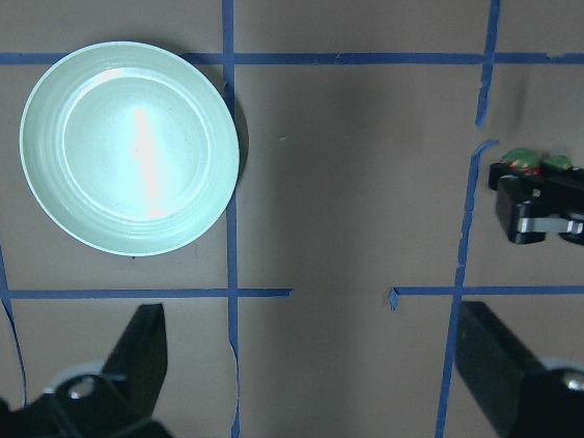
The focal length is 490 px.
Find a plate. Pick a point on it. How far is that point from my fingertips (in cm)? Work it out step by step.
Where the fingertips would meet: pixel (309, 314), depth ≈ 15.9 cm
Plate: pixel (129, 146), depth ≈ 45.9 cm
Ahead = object depth - fingertip depth = 45.9 - 15.9 = 30.0 cm
Right of the fingertips ≈ -14.9 cm
Down from the fingertips ≈ -8.5 cm
Distance = √(ahead² + right² + down²) = √(30.0² + (-14.9)² + (-8.5)²) = 34.6 cm
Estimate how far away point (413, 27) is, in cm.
43.7
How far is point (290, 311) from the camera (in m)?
0.519
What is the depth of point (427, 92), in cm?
45.4
